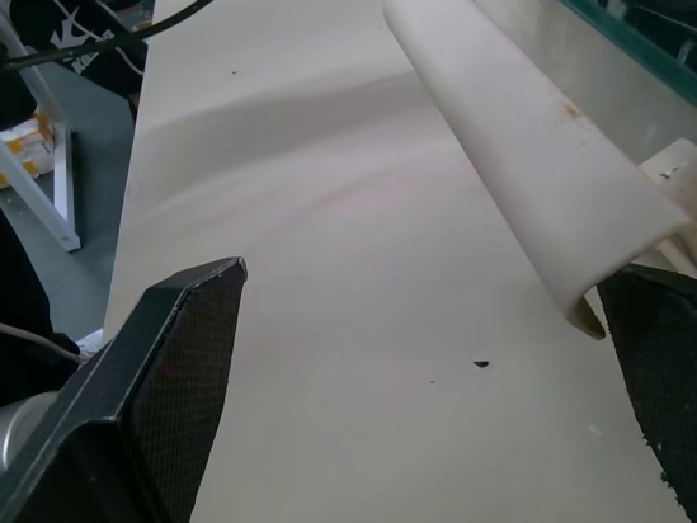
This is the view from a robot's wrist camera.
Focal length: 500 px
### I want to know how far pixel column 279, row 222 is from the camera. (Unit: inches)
11.2 in

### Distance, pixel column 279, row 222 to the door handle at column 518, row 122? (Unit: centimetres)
19.3 cm

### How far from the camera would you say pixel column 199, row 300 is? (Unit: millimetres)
78 mm

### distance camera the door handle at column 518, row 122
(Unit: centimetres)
10.6 cm

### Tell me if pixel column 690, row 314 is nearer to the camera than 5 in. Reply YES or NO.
YES

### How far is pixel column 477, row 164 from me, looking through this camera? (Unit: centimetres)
12.1 cm

